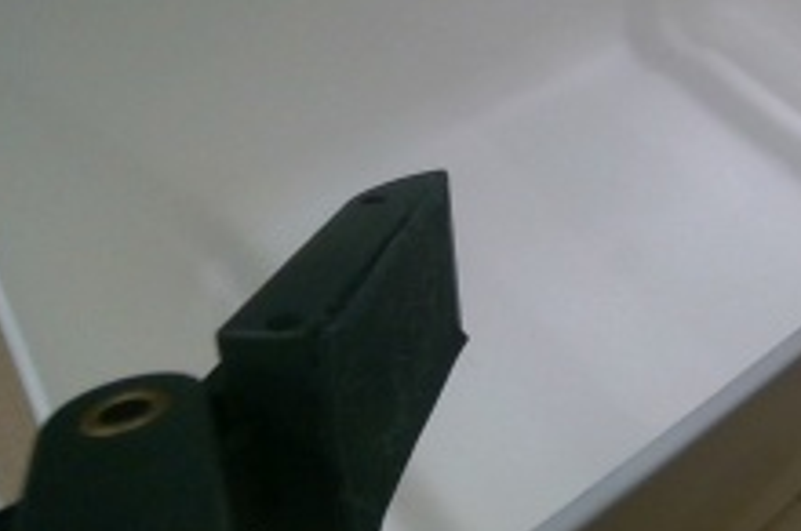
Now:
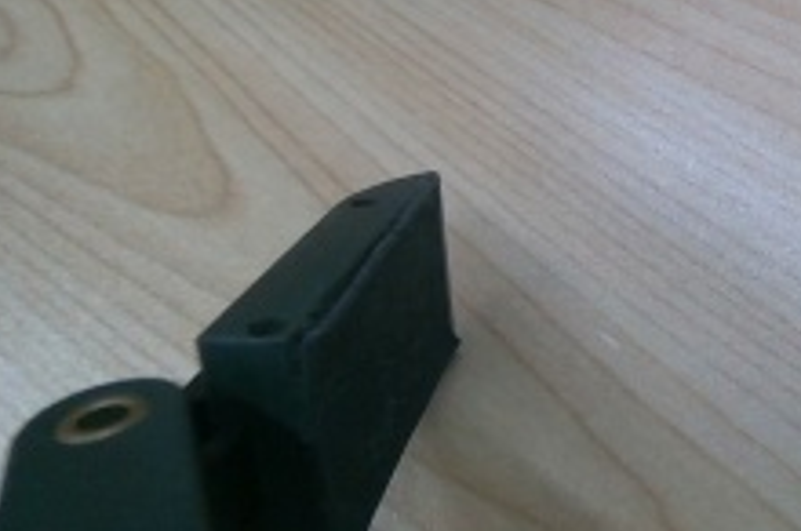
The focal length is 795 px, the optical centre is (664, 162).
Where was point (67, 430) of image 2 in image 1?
on the gripper
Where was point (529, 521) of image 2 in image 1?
out of view
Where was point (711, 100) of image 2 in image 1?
out of view
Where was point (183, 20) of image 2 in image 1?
out of view
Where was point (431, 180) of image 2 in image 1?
on the gripper
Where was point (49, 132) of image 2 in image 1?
out of view
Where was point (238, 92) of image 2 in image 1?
out of view
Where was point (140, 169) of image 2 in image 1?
out of view
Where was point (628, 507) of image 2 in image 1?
out of view
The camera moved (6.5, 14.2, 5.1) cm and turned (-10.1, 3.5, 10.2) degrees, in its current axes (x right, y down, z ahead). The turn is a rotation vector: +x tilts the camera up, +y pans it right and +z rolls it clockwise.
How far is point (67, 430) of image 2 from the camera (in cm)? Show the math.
In image 1: it moves with the camera, so can't triangulate
Depth by eye ~ 5.5 cm
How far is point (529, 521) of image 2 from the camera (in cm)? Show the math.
In image 1: out of view, so can't triangulate
Depth by eye ~ 9.4 cm
